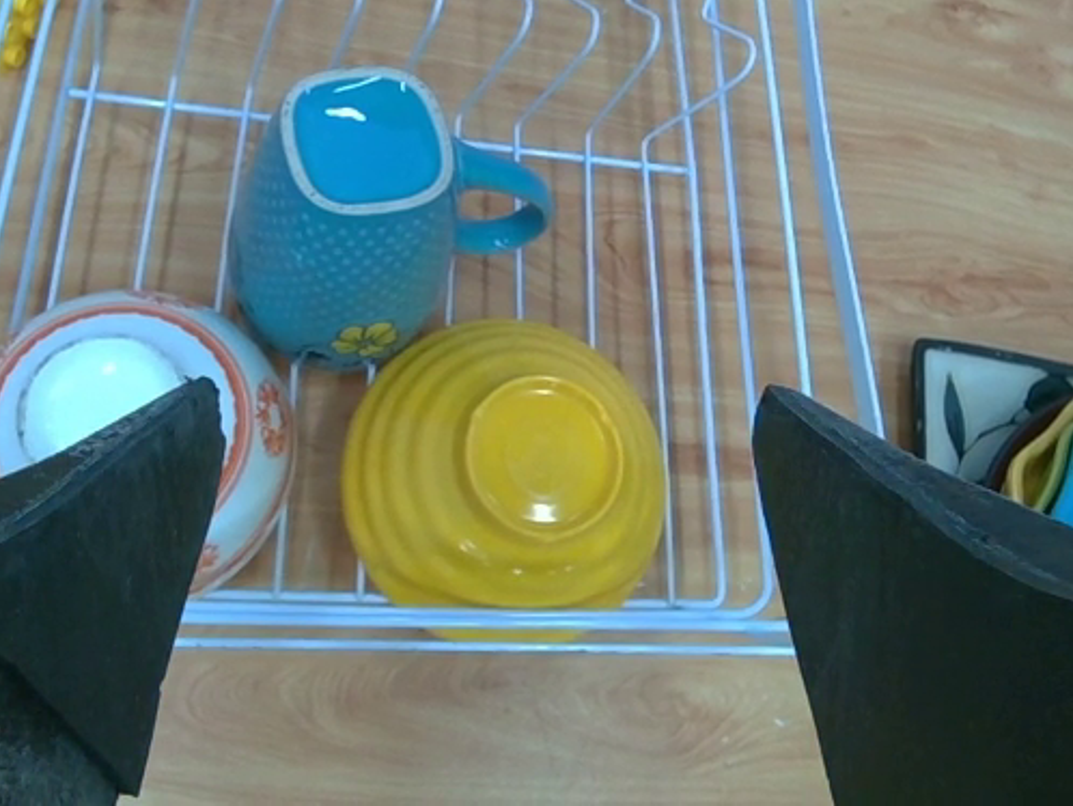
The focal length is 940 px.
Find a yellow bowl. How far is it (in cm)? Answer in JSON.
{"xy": [507, 488], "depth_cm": 30.4}
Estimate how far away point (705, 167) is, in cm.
46.7
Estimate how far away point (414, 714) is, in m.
0.343
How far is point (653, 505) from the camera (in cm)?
34.2
